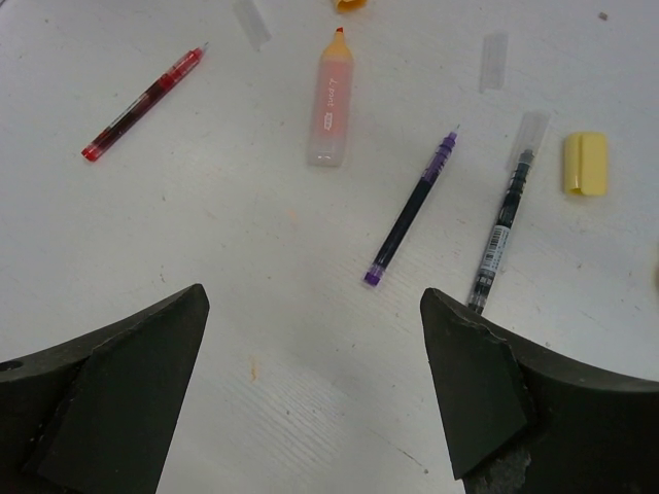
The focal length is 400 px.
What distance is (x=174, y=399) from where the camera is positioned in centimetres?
12.3

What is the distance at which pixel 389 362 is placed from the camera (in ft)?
0.83

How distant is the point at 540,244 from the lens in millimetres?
257

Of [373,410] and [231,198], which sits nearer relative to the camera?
[373,410]

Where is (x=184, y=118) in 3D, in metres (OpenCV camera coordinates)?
(-0.106, -0.099, 0.295)

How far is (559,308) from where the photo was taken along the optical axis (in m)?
0.25

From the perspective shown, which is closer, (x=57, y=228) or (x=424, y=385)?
(x=424, y=385)

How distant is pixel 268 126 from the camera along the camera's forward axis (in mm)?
288

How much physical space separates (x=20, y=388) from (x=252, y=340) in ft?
0.67

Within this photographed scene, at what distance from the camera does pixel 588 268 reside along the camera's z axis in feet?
0.83

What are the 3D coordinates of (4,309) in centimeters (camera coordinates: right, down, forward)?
(-22.9, 4.0, 28.1)

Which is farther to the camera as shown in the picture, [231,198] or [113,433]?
[231,198]

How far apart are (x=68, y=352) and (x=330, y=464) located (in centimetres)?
20.1

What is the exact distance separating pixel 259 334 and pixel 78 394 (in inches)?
7.45

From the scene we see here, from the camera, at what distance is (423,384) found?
0.25 m

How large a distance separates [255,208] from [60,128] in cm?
16.9

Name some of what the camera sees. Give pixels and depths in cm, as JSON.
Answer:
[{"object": "black pen", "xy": [498, 233], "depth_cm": 25.2}, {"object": "pink marker", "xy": [330, 102], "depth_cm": 27.2}, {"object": "yellow eraser", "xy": [585, 162], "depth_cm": 24.7}, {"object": "purple pen", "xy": [413, 210], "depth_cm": 26.0}, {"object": "red pen", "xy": [144, 102], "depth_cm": 29.3}]

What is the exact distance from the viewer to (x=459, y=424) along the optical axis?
0.360 feet
